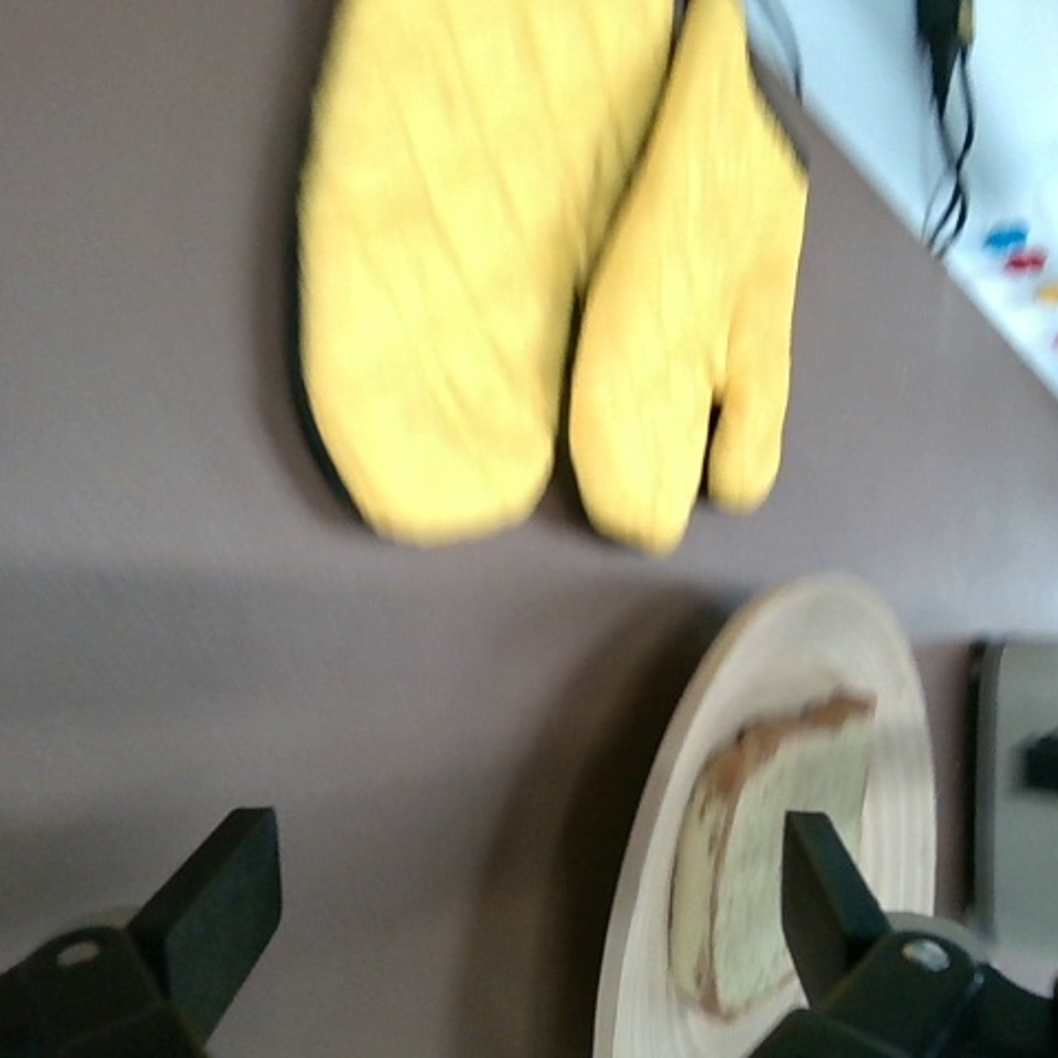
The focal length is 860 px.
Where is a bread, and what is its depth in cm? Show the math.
Position in the image: (805, 761)
Edges: (733, 1017), (793, 717)
Apparent span = √((793 − 733)² + (1017 − 717)²) = 306 px
Real span ≈ 11.4 cm
Depth = focal length × real span ÷ apparent span = 860 × 11.4 ÷ 306 = 32.0 cm
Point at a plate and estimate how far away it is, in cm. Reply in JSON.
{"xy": [814, 638], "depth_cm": 38.8}
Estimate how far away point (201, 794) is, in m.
0.195
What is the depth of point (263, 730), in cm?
20.8
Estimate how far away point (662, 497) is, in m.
0.297
